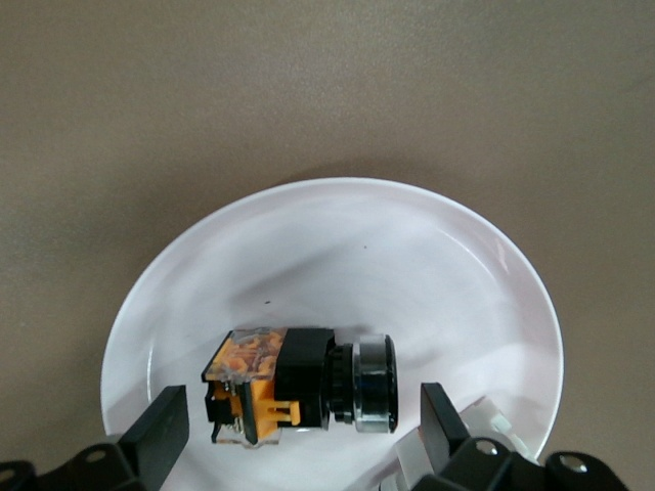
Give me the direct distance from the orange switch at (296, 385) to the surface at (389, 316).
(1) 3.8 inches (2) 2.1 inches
2

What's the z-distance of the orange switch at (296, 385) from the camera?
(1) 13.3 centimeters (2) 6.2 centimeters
1

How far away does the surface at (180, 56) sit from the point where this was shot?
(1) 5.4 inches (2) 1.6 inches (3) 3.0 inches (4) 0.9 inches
1

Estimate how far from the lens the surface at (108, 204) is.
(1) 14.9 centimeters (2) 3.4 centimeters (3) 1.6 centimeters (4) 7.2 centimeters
1

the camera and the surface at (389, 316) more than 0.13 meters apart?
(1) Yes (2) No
1

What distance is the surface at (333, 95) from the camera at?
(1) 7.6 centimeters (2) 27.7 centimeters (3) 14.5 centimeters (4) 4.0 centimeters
3

